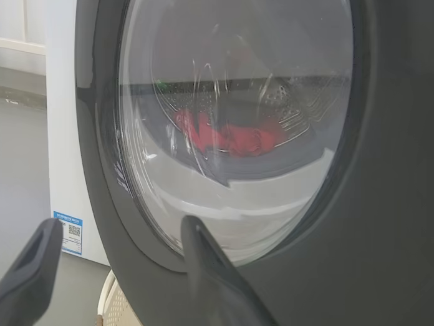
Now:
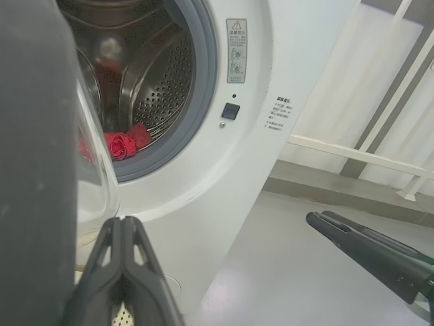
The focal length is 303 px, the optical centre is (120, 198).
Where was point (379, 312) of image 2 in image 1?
out of view
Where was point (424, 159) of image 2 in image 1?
out of view
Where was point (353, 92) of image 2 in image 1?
out of view
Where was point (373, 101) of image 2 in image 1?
out of view
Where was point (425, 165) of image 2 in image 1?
out of view
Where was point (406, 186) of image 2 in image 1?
out of view
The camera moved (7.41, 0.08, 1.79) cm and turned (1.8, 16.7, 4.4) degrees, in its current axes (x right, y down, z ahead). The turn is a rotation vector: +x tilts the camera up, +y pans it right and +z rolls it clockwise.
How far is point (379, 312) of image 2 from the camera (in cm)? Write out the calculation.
Match in image 1: out of view, so can't triangulate
Depth by eye ≈ 85.1 cm
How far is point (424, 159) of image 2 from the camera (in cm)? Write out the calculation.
Match in image 1: out of view, so can't triangulate
Depth by eye ≈ 134.1 cm
